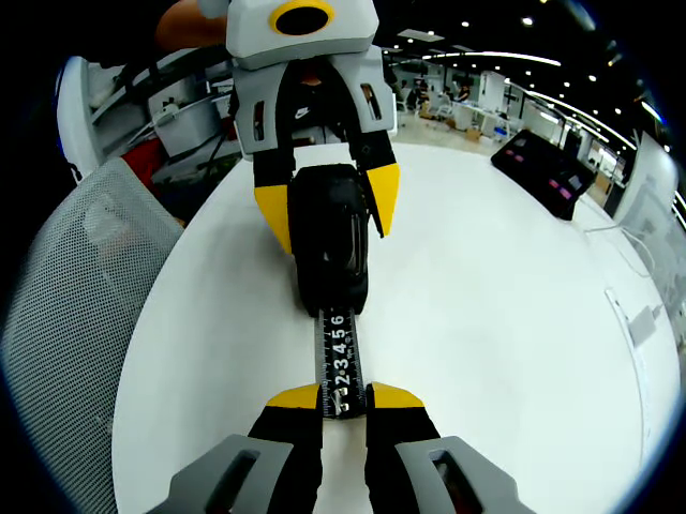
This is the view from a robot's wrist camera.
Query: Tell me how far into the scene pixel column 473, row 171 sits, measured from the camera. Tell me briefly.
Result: From where the picture was taken, pixel column 473, row 171 is about 350 millimeters away.
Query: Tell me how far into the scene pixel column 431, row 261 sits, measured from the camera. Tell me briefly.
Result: From where the picture was taken, pixel column 431, row 261 is about 191 millimeters away.
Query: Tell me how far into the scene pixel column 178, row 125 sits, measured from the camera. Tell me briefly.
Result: From where the picture was taken, pixel column 178, row 125 is about 720 millimeters away.
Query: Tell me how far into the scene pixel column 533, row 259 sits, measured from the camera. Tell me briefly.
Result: From where the picture was taken, pixel column 533, row 259 is about 192 millimeters away.
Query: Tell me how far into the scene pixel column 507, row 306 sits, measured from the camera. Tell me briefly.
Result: From where the picture was taken, pixel column 507, row 306 is about 155 millimeters away.
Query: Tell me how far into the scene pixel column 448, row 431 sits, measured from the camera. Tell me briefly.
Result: From where the picture was taken, pixel column 448, row 431 is about 100 millimeters away.
